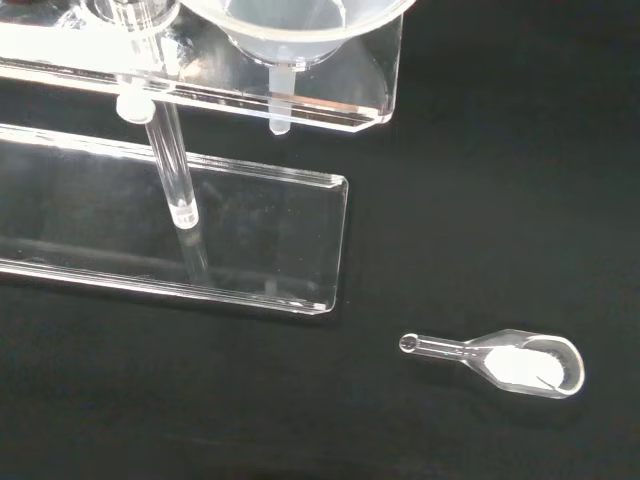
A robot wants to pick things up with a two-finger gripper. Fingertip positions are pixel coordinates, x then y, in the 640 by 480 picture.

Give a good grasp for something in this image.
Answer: [[508, 408], [532, 311]]

